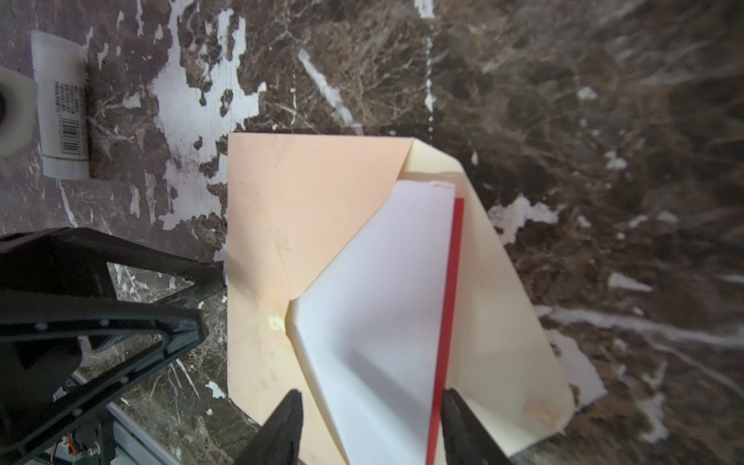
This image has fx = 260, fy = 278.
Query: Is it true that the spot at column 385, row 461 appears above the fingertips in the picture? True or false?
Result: False.
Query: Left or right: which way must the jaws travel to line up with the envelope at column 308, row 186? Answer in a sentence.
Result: With the gripper as reference, the envelope at column 308, row 186 sits to the left.
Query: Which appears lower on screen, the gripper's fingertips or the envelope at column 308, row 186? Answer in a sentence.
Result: In the 2D image, the gripper's fingertips appear lower than the envelope at column 308, row 186.
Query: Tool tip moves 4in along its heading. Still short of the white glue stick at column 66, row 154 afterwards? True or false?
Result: True
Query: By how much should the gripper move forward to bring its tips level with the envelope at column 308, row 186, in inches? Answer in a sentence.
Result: The approach depth from the fingertips to the envelope at column 308, row 186 is about 2.3in.
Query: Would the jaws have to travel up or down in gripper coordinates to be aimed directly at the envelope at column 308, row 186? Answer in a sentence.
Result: To aim directly at the envelope at column 308, row 186, the end effector must shift, in its own frame, up.
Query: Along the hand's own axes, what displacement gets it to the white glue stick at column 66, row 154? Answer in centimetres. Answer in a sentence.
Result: Measured from the fingertips in gripper coordinates, the white glue stick at column 66, row 154 lies 23.6cm left, 4.8cm up and 15.0cm forward.
